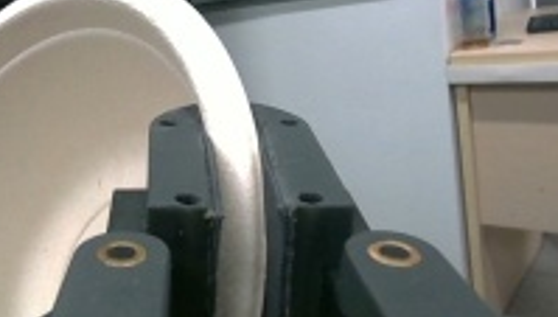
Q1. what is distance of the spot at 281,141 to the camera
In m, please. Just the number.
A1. 0.096

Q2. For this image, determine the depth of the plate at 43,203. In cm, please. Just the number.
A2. 19.4

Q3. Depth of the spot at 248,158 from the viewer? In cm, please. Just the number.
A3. 9.5

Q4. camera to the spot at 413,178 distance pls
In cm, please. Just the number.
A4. 156.5

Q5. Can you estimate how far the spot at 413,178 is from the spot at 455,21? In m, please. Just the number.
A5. 0.385

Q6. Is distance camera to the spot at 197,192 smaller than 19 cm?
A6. yes

